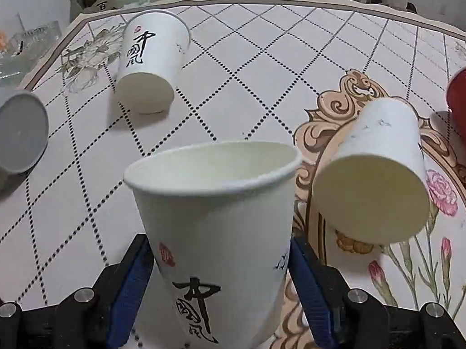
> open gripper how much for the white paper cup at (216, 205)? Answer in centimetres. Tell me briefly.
Roughly 5 cm.
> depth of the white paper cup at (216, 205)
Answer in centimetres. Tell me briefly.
About 8 cm.
